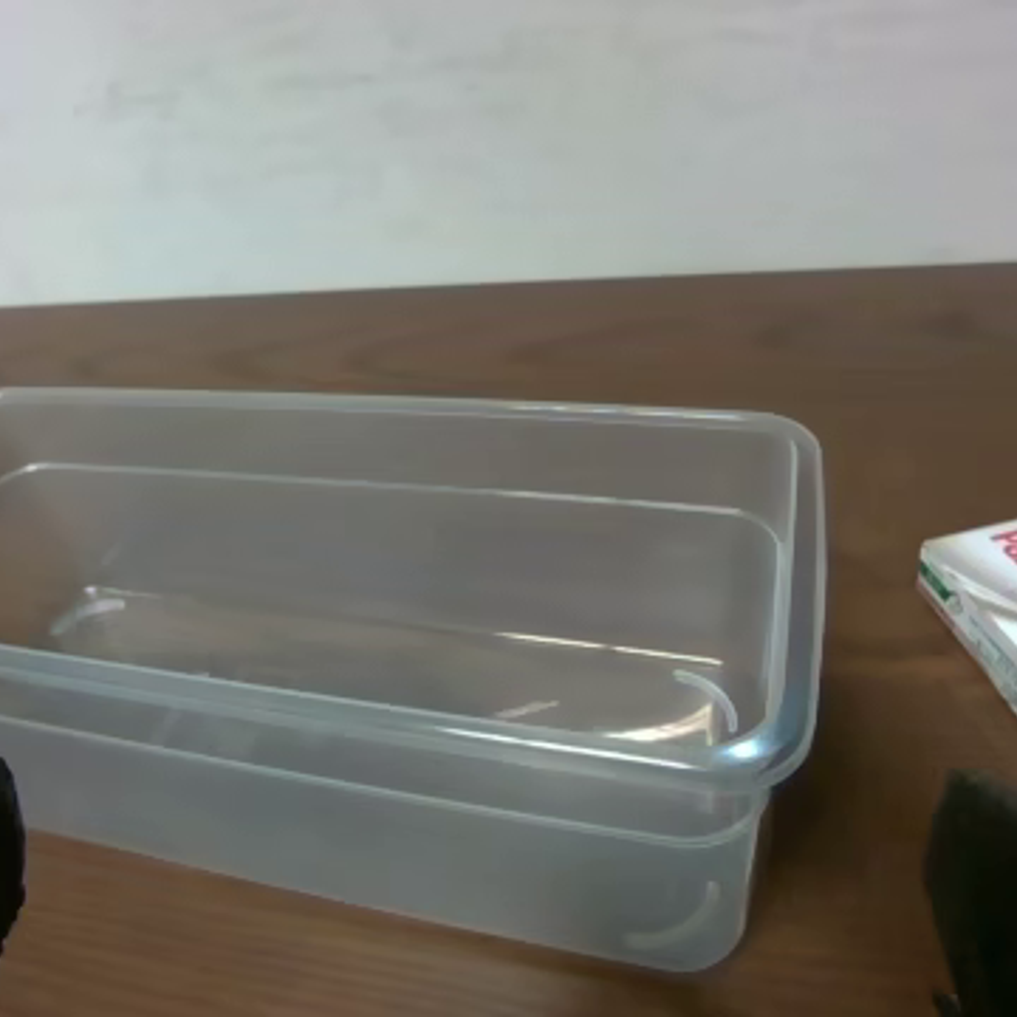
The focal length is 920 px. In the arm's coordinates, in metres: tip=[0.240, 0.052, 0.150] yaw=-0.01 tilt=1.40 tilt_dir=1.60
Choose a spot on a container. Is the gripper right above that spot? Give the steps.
Container: at (371, 651)
Spot straight below the gripper: below the image
Gap right in the image ≈ -0.070 m
Gap up in the image ≈ 0.197 m
Image right, in the arm's axes = (cos(yaw), sin(yaw)) = (cos(-0.01), sin(-0.01)) = (1.000, -0.010)
Image up, in the arm's axes = (-sin(yaw), cos(yaw)) = (0.010, 1.000)
Move = gap right * image right + gap up * image up = -0.070 * (1.000, -0.010) + 0.197 * (0.010, 1.000) = (-0.068, 0.198) m
Goal = tip + move = (0.240, 0.052) + (-0.068, 0.198) = (0.172, 0.250) m
Length of the move = sqrt((-0.068)^2 + 0.198^2) = 0.209 m
Lined up (within 0.02 m)? 0.209 >= 0.02, so no
